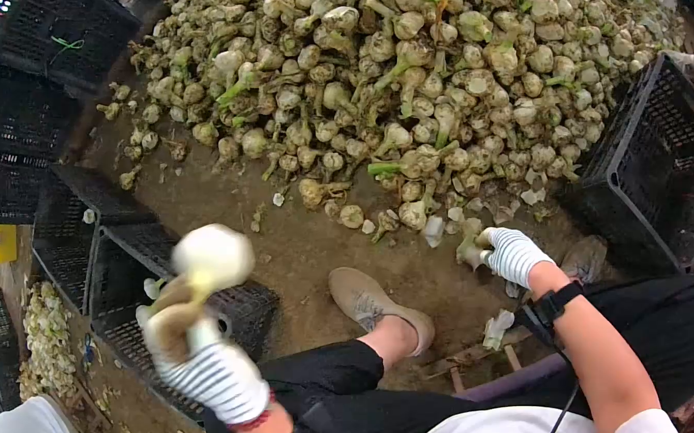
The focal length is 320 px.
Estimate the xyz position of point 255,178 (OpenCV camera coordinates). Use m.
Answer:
(-0.224, -0.095, 0.756)

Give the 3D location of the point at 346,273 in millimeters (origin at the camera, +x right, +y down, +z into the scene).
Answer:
(-2, 119, 659)

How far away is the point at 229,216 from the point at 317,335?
0.365 meters

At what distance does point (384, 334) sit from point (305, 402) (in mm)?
287

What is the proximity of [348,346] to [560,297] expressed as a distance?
33.5 centimetres

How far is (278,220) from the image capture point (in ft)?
2.399

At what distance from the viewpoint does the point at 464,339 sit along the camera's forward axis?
2.040 feet

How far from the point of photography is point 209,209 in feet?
2.606

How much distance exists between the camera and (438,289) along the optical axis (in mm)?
655

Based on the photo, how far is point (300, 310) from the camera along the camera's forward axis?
28.01 inches

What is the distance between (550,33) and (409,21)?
0.957ft

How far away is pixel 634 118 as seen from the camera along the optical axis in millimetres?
380

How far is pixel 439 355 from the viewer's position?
2.087 ft

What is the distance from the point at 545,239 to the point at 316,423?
2.005 feet

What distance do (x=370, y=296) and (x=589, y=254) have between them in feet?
1.570

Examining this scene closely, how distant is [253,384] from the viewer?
25.7cm

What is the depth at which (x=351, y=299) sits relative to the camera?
0.637 meters

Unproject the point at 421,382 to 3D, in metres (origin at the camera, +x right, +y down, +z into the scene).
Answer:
(0.162, 0.374, 0.632)
